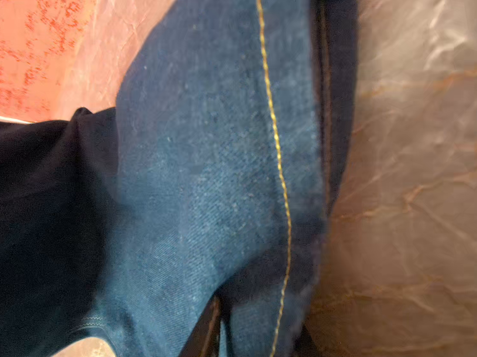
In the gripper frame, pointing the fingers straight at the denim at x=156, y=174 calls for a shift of 1.7 in to the left and 1.6 in up.
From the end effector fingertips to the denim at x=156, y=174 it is 2.8 in.
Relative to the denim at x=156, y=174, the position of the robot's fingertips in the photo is lower.
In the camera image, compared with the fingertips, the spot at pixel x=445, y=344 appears lower.
